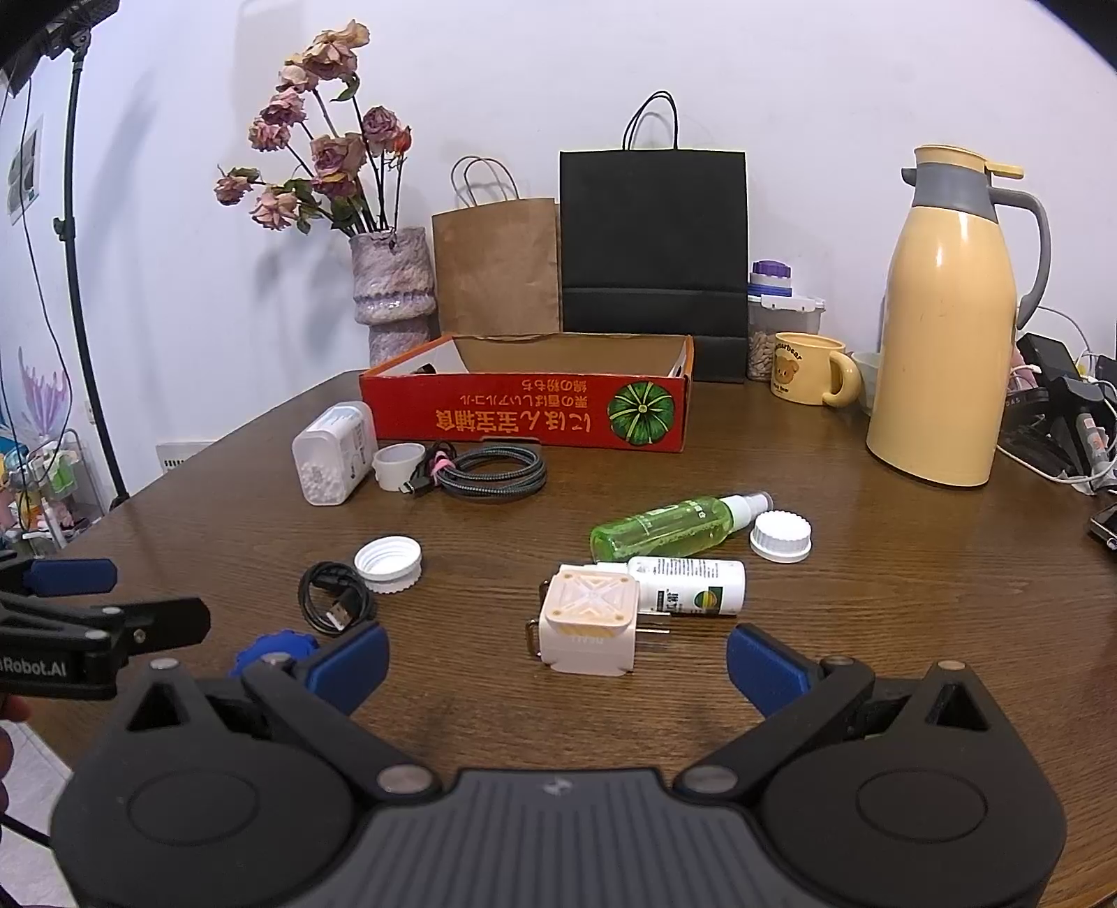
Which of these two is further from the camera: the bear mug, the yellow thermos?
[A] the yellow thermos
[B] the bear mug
B
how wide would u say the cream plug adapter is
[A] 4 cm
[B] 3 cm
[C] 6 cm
A
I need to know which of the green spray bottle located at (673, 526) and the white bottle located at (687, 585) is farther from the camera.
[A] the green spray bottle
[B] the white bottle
A
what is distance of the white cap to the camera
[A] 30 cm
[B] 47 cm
A
